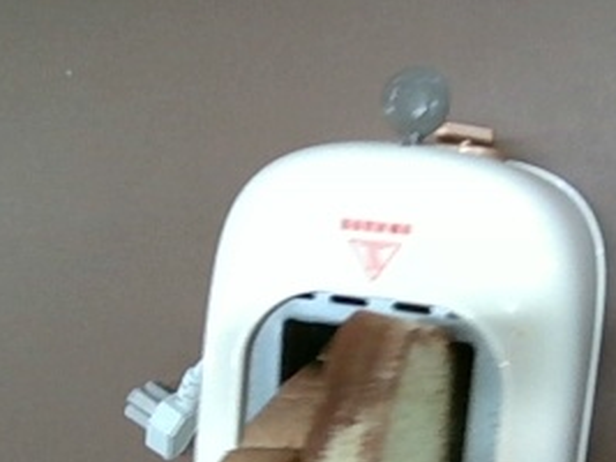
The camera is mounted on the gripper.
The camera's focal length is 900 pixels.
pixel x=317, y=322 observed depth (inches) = 12.3
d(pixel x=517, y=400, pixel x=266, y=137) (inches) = 9.5
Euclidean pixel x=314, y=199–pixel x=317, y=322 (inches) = 1.7
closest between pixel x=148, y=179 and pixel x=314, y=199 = pixel x=314, y=199
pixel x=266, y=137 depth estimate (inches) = 18.8
